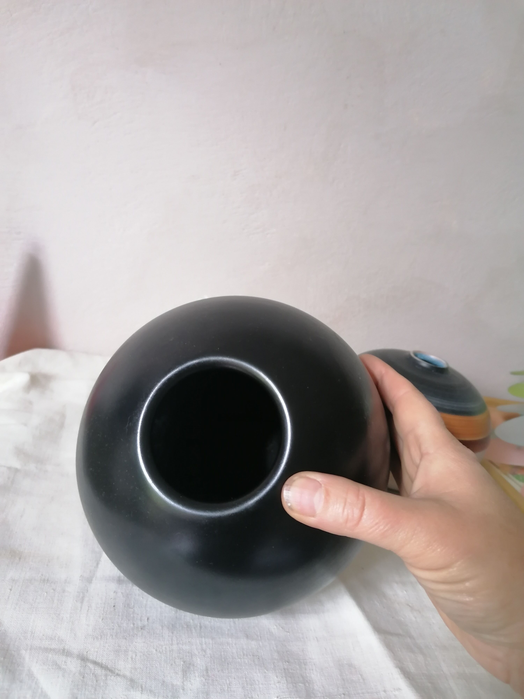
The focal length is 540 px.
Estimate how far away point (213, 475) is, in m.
0.207
